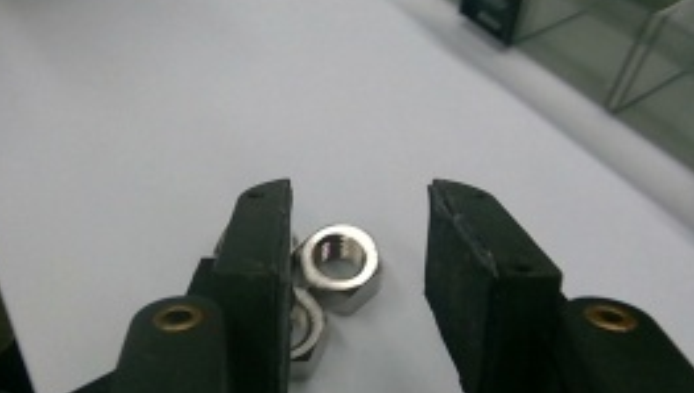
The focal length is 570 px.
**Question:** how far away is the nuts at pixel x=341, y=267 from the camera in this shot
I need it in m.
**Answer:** 0.158

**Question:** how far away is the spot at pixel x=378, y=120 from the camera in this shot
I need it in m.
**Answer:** 0.207

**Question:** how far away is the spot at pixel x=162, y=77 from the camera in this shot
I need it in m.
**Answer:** 0.218

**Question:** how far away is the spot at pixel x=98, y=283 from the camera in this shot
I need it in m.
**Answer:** 0.162

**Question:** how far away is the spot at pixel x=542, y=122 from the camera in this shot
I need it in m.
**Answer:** 0.209

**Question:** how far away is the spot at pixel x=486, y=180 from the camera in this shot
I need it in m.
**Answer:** 0.191

